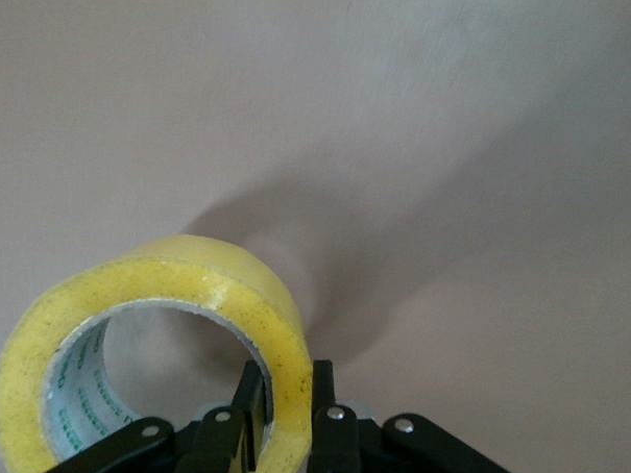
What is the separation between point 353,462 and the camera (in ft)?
0.296

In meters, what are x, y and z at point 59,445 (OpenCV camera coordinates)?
(-0.092, 0.075, 0.144)

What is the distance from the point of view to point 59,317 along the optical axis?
13.3cm

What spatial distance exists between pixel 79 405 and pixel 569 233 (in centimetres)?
24.9

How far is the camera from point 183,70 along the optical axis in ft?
0.695

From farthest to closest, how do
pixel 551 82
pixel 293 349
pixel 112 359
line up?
pixel 112 359, pixel 551 82, pixel 293 349

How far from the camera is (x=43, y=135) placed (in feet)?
0.714

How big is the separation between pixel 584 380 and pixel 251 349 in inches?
7.77

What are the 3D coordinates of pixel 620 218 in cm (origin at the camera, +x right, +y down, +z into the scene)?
(16.3, -1.0, 21.3)

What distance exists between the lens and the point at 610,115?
0.680 ft

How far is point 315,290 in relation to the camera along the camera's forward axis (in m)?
0.225

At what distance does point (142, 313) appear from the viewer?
0.733 feet

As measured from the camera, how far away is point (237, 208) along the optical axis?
0.221m

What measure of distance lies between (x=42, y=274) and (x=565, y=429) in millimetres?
312

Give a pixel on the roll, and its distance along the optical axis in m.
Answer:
(152, 342), 0.226 m

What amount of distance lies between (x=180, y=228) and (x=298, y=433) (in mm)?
128

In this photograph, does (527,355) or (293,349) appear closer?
(293,349)

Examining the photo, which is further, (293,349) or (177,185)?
(177,185)
